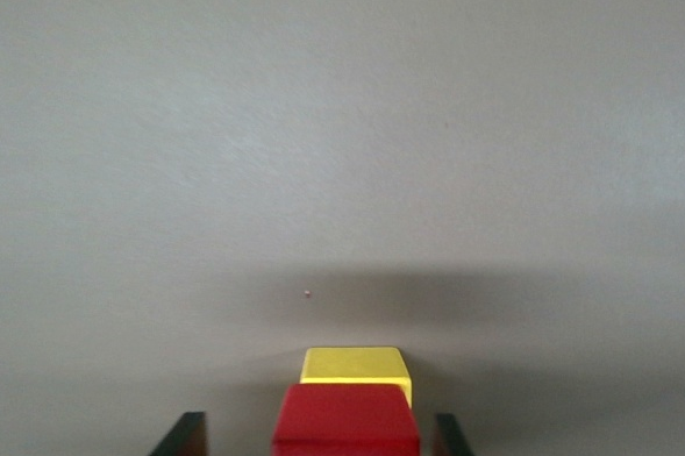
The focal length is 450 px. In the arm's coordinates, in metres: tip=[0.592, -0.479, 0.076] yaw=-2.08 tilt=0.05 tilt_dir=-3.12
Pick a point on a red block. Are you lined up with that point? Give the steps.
Red block: at (345, 446)
Spot straight below the gripper: (319, 429)
Offset right in the image ≈ 0.009 m
Offset up in the image ≈ 0.005 m, ignoring height (the point only appears below the landing spot because of the viewpoint)
Image right, in the arm's axes = (cos(yaw), sin(yaw)) = (cos(-2.08), sin(-2.08)) = (-0.487, -0.873)
Image up, in the arm's axes = (-sin(yaw), cos(yaw)) = (0.873, -0.487)
Move = offset right × image right + offset up × image up = 0.009 × (-0.487, -0.873) + 0.005 × (0.873, -0.487) = (0.000, -0.010) m
Goal = tip + move = (0.592, -0.479) + (0.000, -0.010) = (0.592, -0.489) m
Length of the move = √(0.000² + (-0.010)²) = 0.010 m
Lined up (within 0.02 m)? 0.010 < 0.02, so yes
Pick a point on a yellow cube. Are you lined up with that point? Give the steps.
Yellow cube: at (329, 364)
Spot straight below the gripper: (319, 429)
Offset right in the image ≈ 0.003 m
Offset up in the image ≈ 0.007 m
Image right, in the arm's axes = (cos(yaw), sin(yaw)) = (cos(-2.08), sin(-2.08)) = (-0.487, -0.873)
Image up, in the arm's axes = (-sin(yaw), cos(yaw)) = (0.873, -0.487)
Move = offset right × image right + offset up × image up = 0.003 × (-0.487, -0.873) + 0.007 × (0.873, -0.487) = (0.005, -0.006) m
Goal = tip + move = (0.592, -0.479) + (0.005, -0.006) = (0.597, -0.485) m
Length of the move = √(0.005² + (-0.006)²) = 0.008 m
Lined up (within 0.02 m)? 0.008 < 0.02, so yes
